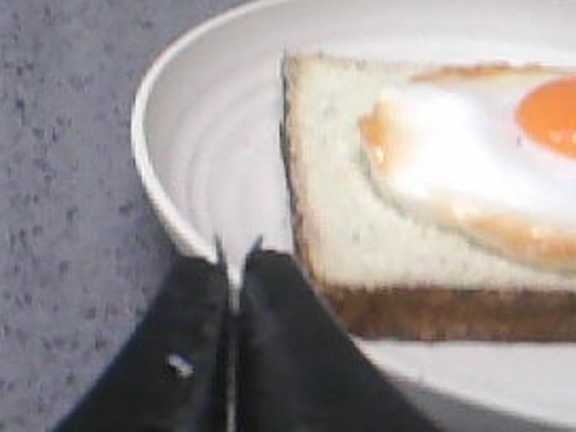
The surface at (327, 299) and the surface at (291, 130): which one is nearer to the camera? The surface at (327, 299).
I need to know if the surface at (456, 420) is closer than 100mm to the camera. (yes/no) No.
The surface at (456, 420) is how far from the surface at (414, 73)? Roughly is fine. 131mm.
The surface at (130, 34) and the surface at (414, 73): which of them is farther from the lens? The surface at (130, 34).
